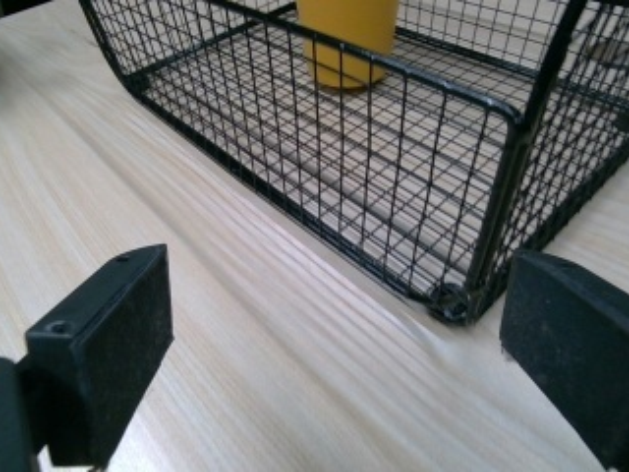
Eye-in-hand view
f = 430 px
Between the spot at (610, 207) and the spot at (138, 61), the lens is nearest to the spot at (610, 207).
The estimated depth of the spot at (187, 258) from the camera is 9 inches.
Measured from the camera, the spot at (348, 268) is 8 inches away.
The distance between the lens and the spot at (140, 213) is 10 inches.
